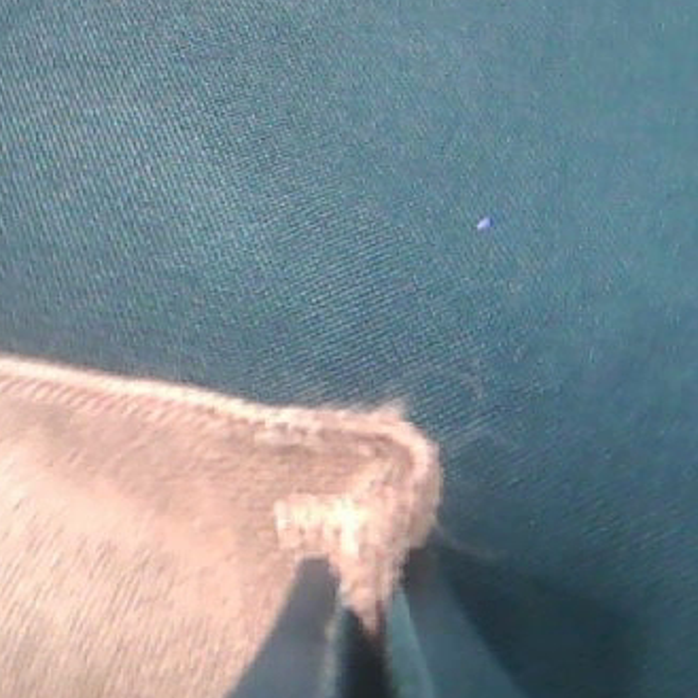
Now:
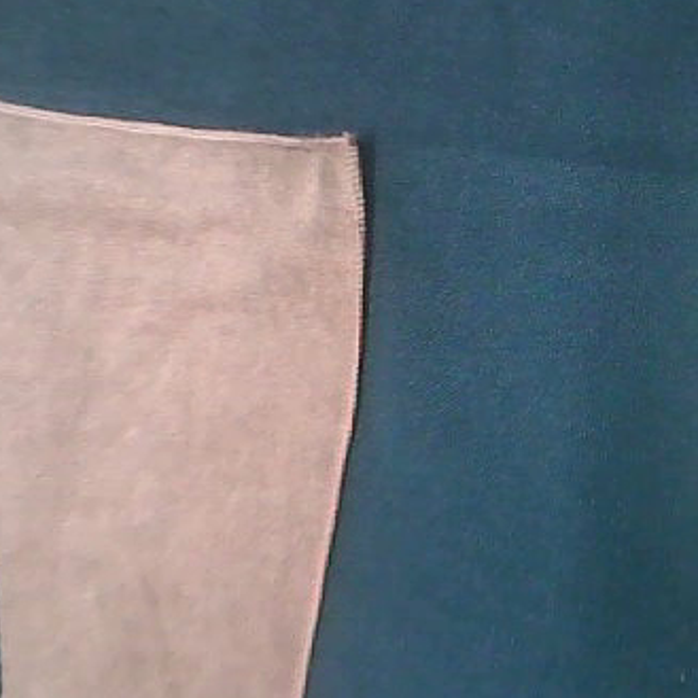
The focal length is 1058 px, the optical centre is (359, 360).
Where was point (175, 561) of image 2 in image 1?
out of view
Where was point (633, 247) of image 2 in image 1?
out of view
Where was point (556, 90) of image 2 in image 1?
out of view
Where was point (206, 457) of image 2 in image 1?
out of view
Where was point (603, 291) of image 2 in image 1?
out of view
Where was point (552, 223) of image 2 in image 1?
out of view
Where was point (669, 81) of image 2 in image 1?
out of view
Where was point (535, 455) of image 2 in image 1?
out of view
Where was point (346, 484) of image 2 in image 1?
out of view
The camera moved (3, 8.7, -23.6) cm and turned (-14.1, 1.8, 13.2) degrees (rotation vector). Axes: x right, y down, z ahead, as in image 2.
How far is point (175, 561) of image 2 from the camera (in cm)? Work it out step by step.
Match in image 1: out of view, so can't triangulate
Depth ≈ 43.4 cm
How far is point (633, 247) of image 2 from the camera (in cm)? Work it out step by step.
Match in image 1: out of view, so can't triangulate
Depth ≈ 44.0 cm
